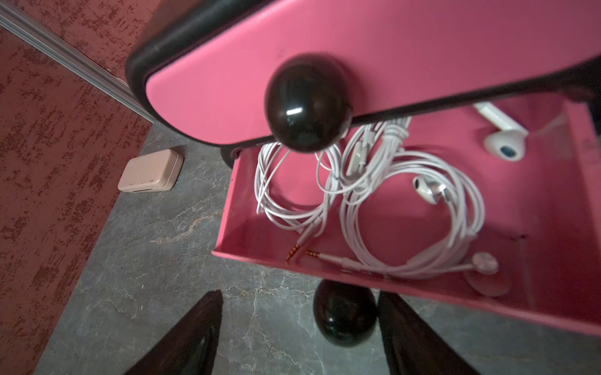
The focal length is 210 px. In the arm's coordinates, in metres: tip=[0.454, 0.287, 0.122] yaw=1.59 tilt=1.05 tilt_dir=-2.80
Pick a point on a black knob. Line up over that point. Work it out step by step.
Black knob: at (307, 103)
Spot straight below the gripper: (360, 306)
Offset right in the image ≈ 0.034 m (measured parallel to the ground, though from here the point appears left of the landing spot)
Offset up in the image ≈ 0.047 m
Image right, in the arm's axes = (cos(yaw), sin(yaw)) = (cos(1.59), sin(1.59)) = (-0.019, 1.000)
Image up, in the arm's axes = (-sin(yaw), cos(yaw)) = (-1.000, -0.019)
Move = offset right × image right + offset up × image up = 0.034 × (-0.019, 1.000) + 0.047 × (-1.000, -0.019) = (-0.048, 0.033) m
New position = tip + move = (0.454, 0.287) + (-0.048, 0.033) = (0.406, 0.320) m
Distance to move = √((-0.048)² + 0.033²) = 0.058 m
Lined up already (within 0.02 m)? 0.058 ≥ 0.02, so no
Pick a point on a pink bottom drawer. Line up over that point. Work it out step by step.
Pink bottom drawer: at (541, 229)
Spot straight below the gripper: (360, 306)
Offset right in the image ≈ 0.106 m
Offset up in the image ≈ 0.028 m
Image right, in the arm's axes = (cos(yaw), sin(yaw)) = (cos(1.59), sin(1.59)) = (-0.019, 1.000)
Image up, in the arm's axes = (-sin(yaw), cos(yaw)) = (-1.000, -0.019)
Move = offset right × image right + offset up × image up = 0.106 × (-0.019, 1.000) + 0.028 × (-1.000, -0.019) = (-0.030, 0.105) m
New position = tip + move = (0.454, 0.287) + (-0.030, 0.105) = (0.424, 0.392) m
Distance to move = √((-0.030)² + 0.105²) = 0.109 m
Lined up already (within 0.02 m)? 0.109 ≥ 0.02, so no
